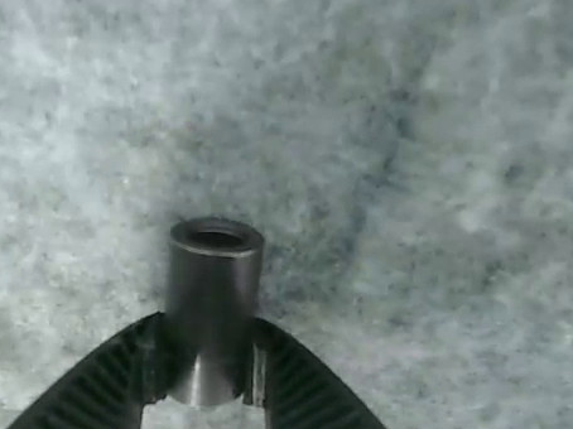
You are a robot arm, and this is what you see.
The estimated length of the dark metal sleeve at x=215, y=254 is 0.04 m.
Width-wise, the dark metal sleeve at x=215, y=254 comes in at 0.02 m.
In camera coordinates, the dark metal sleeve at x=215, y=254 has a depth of 0.10 m.
